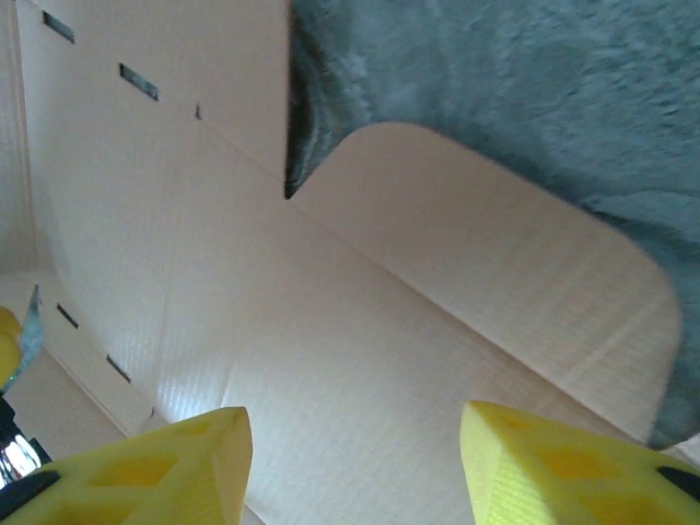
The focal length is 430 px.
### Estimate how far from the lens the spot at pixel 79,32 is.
14.6 centimetres

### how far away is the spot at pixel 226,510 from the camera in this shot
7.8 centimetres

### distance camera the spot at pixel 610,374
8.7 centimetres

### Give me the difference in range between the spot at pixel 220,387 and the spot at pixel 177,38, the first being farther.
4.6 centimetres

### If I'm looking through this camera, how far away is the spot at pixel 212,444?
7.3 centimetres

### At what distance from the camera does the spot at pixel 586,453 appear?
6.9 centimetres

